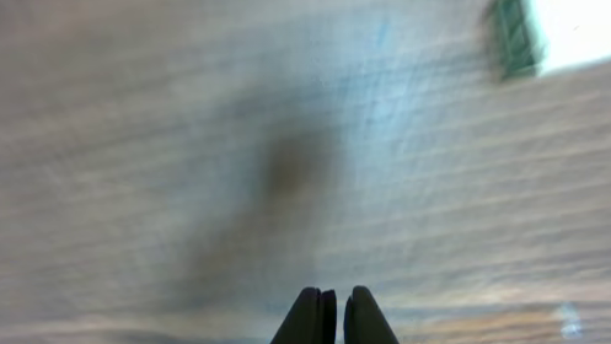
Input: Where along the depth axis is the spot at pixel [507, 65], counting from the camera? Reply in plain English.
Output: The spot at pixel [507, 65] lies at roughly 14.5 cm from the camera.
Input: What's the distance between the spot at pixel [558, 299] and the spot at pixel [241, 318]? Reply in plain English.
Output: The direct distance between the spot at pixel [558, 299] and the spot at pixel [241, 318] works out to 12.5 cm.
Input: Does the gap between the lens and the spot at pixel [165, 91] exceed 10 cm? Reply YES or NO.
Output: YES
